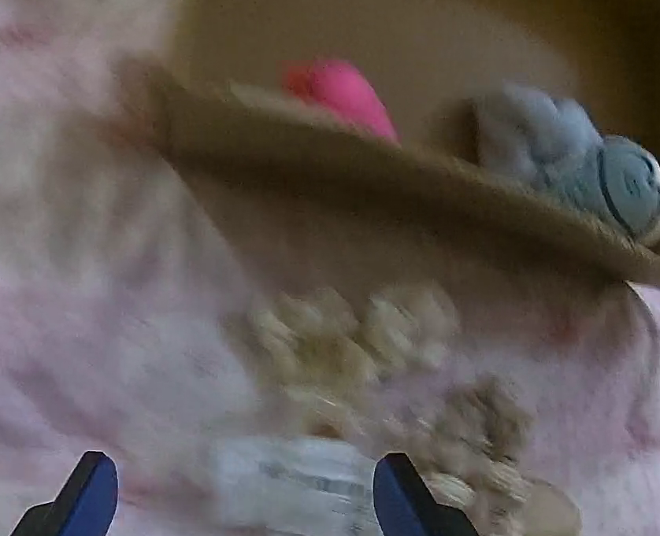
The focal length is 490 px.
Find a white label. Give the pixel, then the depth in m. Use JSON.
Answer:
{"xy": [294, 492], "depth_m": 0.133}

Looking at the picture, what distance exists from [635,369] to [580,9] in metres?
0.219

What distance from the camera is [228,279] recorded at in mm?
167

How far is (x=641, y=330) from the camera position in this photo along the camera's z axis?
0.245 meters

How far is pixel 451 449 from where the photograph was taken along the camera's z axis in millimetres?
159

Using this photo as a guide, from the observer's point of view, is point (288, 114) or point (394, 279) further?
point (394, 279)

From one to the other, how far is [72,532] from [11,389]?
0.081 m

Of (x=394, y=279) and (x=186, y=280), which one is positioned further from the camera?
(x=394, y=279)

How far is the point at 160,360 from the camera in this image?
0.150 meters

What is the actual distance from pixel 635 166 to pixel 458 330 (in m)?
0.105

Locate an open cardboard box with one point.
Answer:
[408,189]

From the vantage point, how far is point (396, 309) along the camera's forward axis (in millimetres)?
156

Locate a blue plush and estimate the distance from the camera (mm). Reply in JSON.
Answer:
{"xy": [577, 161], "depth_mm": 189}

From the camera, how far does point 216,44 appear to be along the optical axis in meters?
0.186

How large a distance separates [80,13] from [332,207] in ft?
0.484

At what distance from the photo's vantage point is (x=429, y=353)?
6.53 inches

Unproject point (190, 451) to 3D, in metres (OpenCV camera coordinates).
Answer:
(-0.045, 0.060, 0.147)

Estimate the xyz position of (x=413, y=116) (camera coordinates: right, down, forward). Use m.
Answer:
(0.040, -0.069, 0.213)

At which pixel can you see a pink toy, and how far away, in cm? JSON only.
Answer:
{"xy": [341, 94], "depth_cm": 16.4}

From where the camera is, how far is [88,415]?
0.138m

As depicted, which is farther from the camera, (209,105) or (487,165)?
(487,165)
